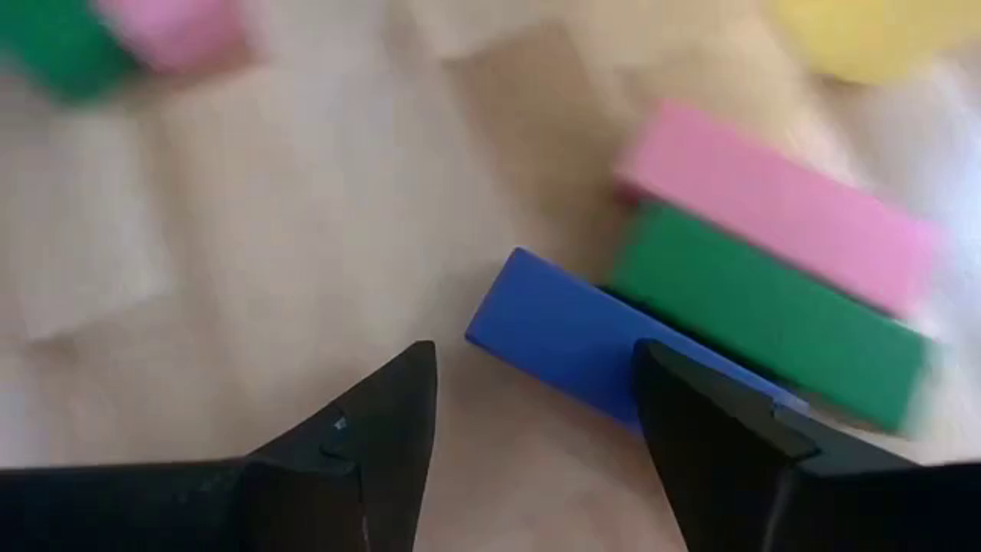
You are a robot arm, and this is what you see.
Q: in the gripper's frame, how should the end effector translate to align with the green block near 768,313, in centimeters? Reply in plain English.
The horizontal and vertical correction to target the green block near 768,313 is 4 centimeters right and 1 centimeter up.
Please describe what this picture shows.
The picture shows the black jaws of a gripper near a blue block, with green and pink blocks beside it and further blurry coloured objects on a pale, wood-like surface.
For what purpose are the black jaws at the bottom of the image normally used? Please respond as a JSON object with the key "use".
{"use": "grasping and holding objects"}
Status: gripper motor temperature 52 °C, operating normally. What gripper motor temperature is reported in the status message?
The reported gripper motor temperature is 52 °C.
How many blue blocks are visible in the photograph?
There is one blue block visible.
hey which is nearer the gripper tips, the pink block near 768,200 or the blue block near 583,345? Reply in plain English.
Between the pink block near 768,200 and the blue block near 583,345, my fingertips are closest to the blue block.
